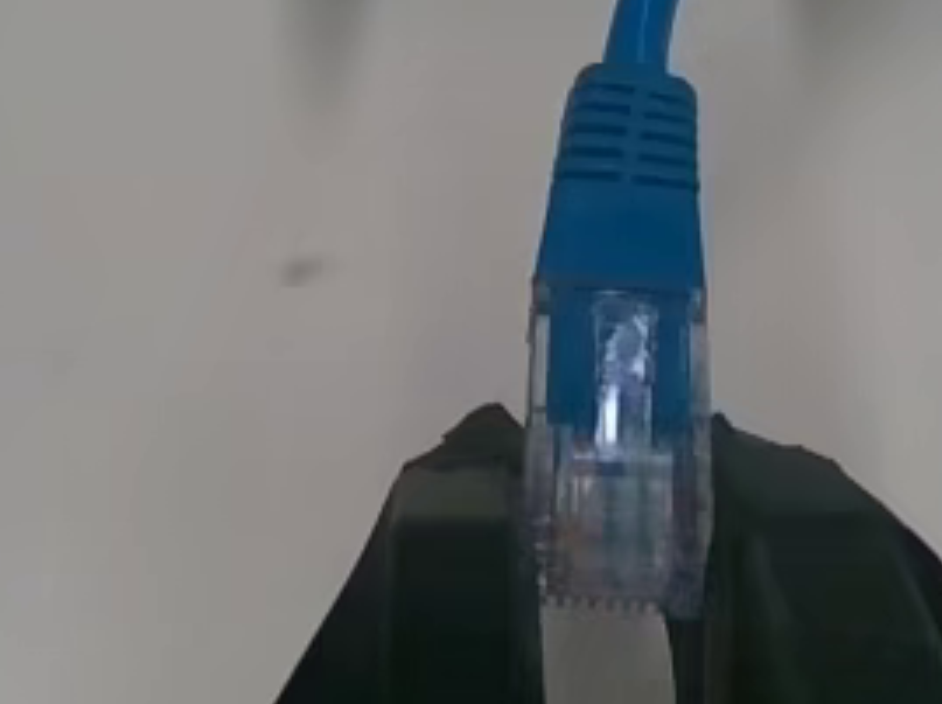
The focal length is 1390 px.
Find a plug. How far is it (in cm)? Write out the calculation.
Pixel: (618, 299)
Edge pixels: (530, 339), (705, 339)
Apparent size = 705 − 530 = 175 px
Physical size ≈ 1.1 cm
Distance from the camera = focal length × physical size ÷ apparent size = 1390 × 1.1 ÷ 175 = 8.7 cm
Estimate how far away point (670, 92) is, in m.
0.101
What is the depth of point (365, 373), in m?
0.162
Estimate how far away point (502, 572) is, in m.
0.077
